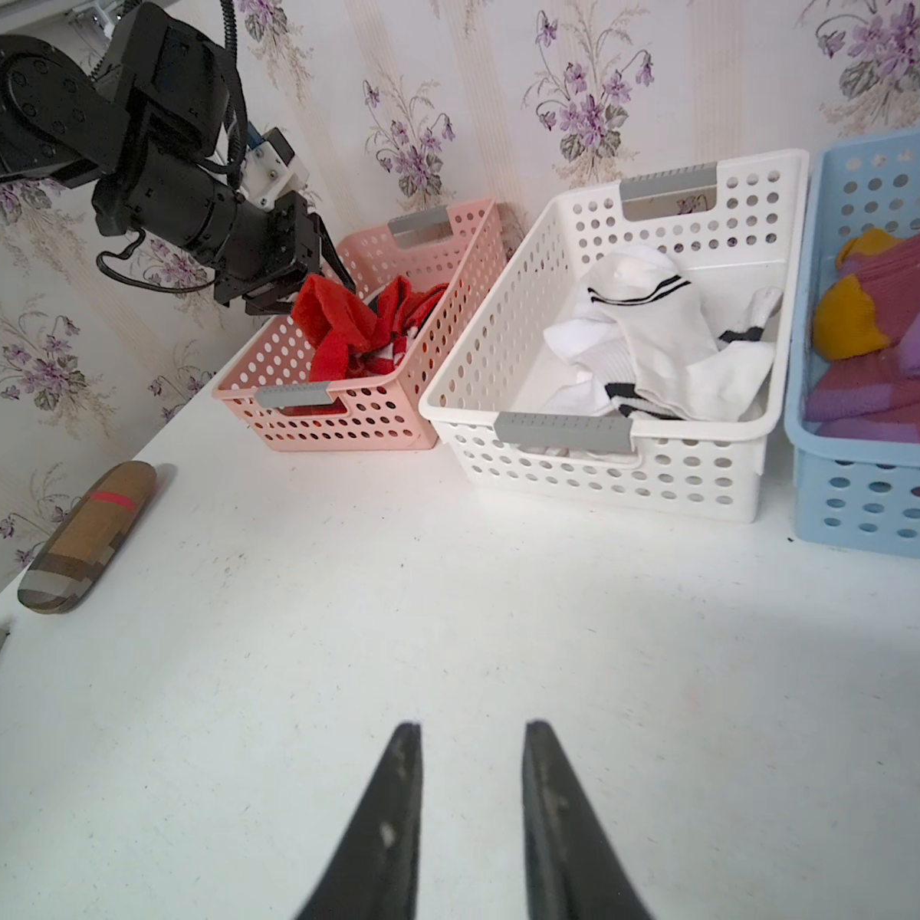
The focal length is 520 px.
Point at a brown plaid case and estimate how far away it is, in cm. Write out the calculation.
Position in the image: (87, 538)
Edges: (65, 519), (113, 554)
Size in pixels = √((113 − 65)² + (554 − 519)²) = 59 px
Physical size ≈ 5.7 cm
Depth = focal length × physical size / size in pixels = 520 × 5.7 / 59 = 50.2 cm
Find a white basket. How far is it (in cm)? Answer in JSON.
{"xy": [696, 464], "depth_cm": 26.8}
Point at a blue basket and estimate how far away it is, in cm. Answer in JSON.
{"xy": [880, 496], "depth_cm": 23.2}
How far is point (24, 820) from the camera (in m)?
0.339
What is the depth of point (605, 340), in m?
0.365
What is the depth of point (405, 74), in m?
0.549
